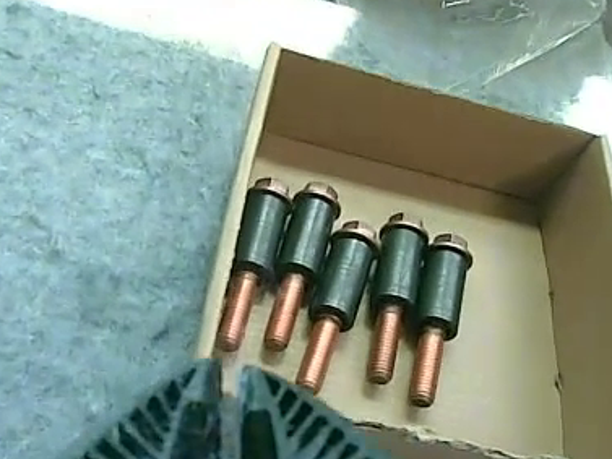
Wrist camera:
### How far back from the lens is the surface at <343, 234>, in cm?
29 cm

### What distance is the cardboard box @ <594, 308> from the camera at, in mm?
290 mm

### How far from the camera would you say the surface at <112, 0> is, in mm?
366 mm

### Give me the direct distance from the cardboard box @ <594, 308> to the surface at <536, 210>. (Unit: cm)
8 cm

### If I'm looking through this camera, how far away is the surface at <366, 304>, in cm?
30 cm

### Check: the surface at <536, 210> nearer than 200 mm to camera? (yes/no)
no

